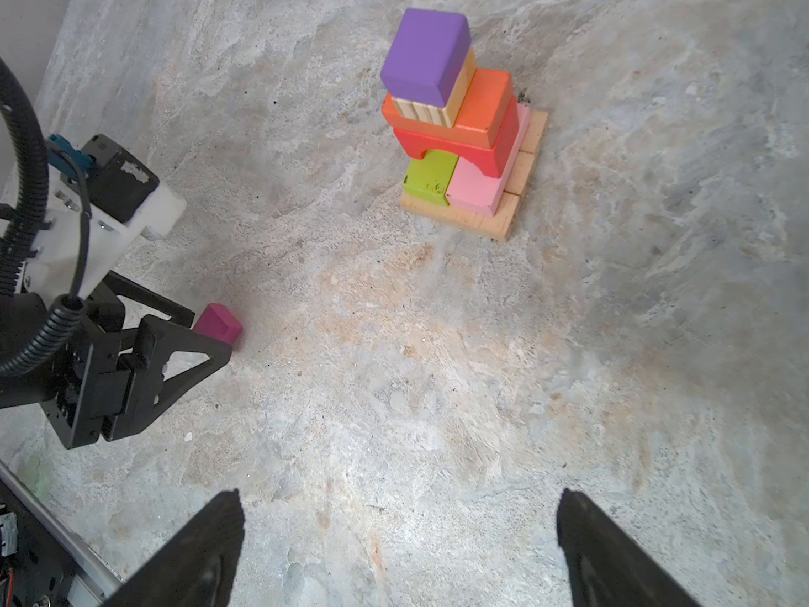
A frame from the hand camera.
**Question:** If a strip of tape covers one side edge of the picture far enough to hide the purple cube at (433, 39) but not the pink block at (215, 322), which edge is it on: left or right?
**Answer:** Right.

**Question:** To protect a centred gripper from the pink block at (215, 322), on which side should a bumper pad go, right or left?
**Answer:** Left.

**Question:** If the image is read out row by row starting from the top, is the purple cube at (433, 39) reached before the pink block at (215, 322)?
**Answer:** Yes.

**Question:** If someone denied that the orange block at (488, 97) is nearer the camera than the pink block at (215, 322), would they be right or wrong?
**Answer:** Wrong.

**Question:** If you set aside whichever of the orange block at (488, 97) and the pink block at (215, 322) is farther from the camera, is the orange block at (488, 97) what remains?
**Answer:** Yes.

